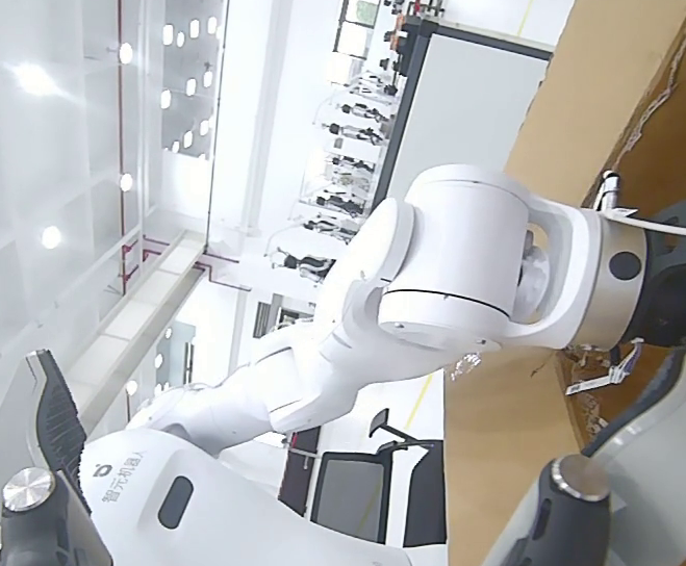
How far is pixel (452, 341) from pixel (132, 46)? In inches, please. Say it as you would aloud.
two hundred twenty-nine inches
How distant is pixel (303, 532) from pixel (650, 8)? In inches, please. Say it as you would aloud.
twenty-one inches
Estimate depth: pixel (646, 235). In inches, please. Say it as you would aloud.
ten inches
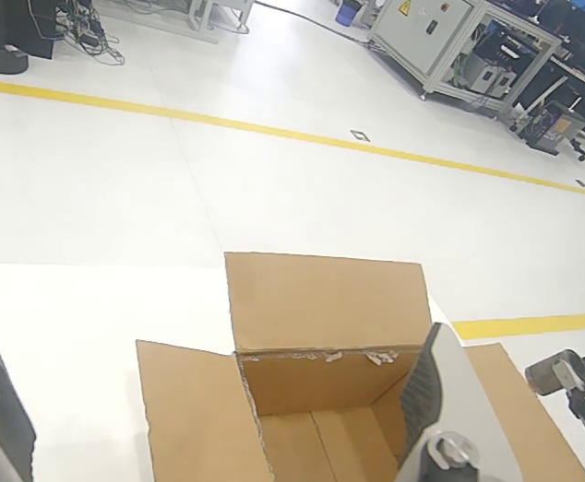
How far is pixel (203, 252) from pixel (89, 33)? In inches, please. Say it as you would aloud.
seventy-one inches
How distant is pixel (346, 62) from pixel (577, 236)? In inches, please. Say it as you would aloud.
ninety-seven inches
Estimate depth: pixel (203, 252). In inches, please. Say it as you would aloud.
sixty-eight inches
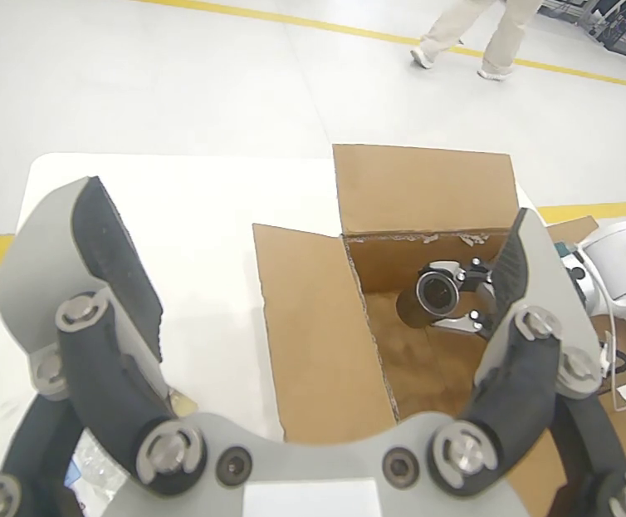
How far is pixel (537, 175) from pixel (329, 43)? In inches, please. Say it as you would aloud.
fifty-six inches
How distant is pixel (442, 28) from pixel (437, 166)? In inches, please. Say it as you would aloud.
eighty-five inches
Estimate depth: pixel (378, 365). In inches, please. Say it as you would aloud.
sixteen inches
